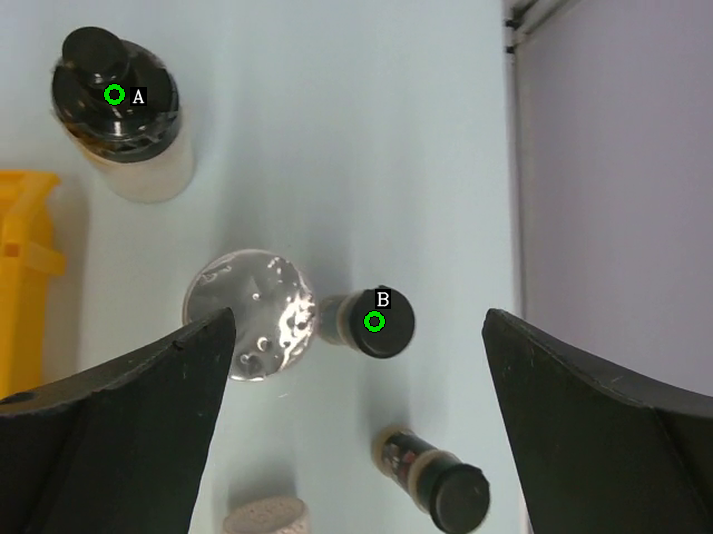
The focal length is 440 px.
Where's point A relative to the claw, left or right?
Left.
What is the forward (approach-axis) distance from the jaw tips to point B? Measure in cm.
5.3 centimetres.
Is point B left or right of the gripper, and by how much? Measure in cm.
Right by 0.8 centimetres.
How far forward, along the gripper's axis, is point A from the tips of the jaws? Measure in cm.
10.5 centimetres.
